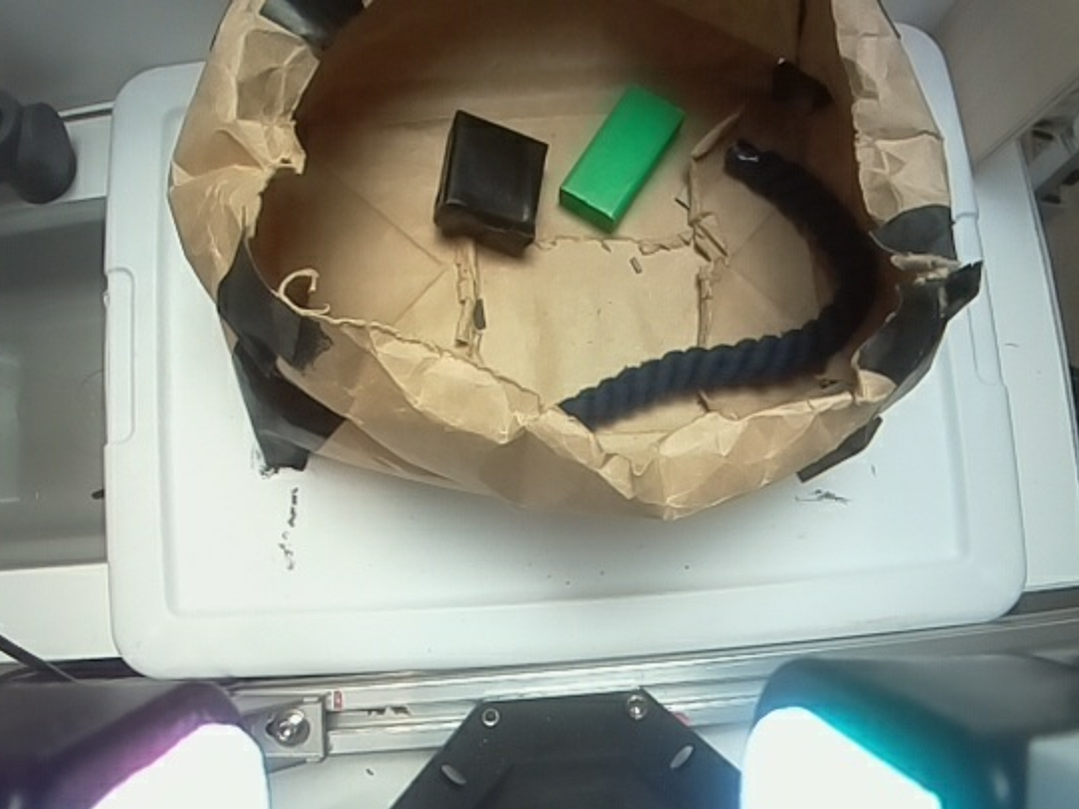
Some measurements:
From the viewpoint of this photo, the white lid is 289 mm away.
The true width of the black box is 42 mm.
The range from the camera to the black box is 276 mm.
